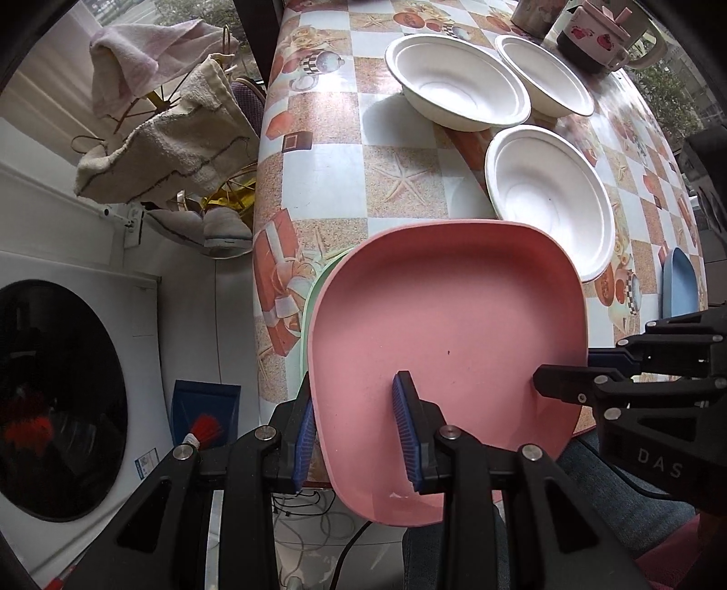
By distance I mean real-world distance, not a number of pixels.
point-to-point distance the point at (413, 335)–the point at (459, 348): 21 mm
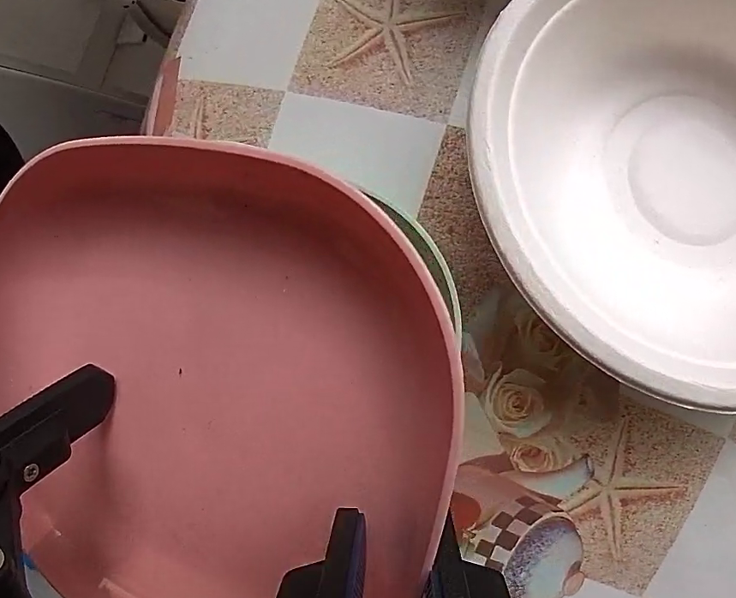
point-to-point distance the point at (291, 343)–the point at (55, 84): 1039 mm
